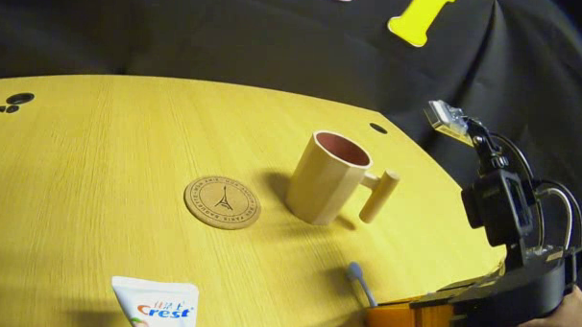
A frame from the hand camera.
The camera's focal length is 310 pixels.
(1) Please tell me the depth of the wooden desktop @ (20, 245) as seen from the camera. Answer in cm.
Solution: About 17.9 centimeters
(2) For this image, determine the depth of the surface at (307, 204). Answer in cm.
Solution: About 36.9 centimeters
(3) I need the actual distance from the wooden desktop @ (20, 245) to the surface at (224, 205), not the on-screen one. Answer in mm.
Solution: About 219 millimeters
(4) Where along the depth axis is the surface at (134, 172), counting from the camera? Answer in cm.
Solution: About 32.5 centimeters
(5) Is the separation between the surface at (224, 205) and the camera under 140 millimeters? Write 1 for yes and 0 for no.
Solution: 0
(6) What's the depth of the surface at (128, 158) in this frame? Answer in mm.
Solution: About 341 millimeters
